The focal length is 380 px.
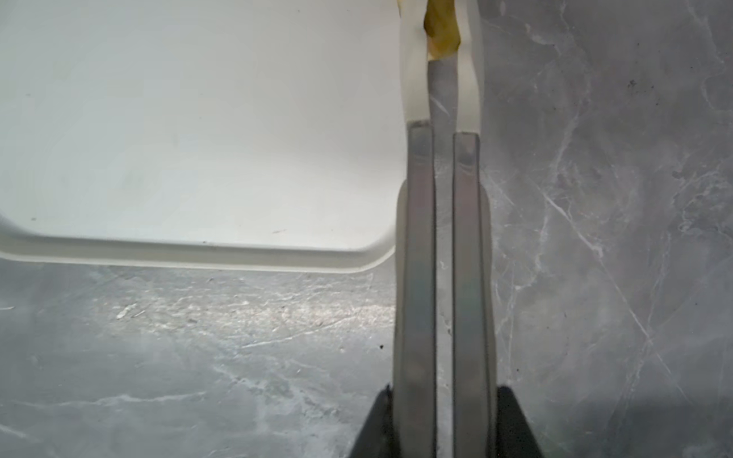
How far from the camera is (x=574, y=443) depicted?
0.869 ft

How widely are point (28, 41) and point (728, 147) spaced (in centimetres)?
41.1

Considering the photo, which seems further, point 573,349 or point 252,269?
point 573,349

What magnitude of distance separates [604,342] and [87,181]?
322 millimetres

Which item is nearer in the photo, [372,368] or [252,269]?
[252,269]

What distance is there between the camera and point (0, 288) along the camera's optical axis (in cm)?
23.9

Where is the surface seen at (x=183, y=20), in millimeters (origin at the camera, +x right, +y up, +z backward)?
(-90, 100, -207)

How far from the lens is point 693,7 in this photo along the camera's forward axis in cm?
20.3

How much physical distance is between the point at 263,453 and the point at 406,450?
221 mm

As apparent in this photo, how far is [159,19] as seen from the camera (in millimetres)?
207

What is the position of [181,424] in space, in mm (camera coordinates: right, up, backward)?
(-101, -103, -256)

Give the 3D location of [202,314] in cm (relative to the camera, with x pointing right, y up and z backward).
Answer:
(-8.8, -4.3, -24.2)

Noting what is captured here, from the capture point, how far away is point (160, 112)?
0.217 m

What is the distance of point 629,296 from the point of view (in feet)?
0.798

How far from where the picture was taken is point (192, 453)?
260 millimetres

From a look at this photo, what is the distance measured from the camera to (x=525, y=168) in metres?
0.225

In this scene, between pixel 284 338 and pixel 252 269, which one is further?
pixel 284 338

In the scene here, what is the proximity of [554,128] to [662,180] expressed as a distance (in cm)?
8.8

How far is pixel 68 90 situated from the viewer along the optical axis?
0.215m

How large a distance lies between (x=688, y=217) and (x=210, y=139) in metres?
0.309

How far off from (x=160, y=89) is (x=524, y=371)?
0.266 m
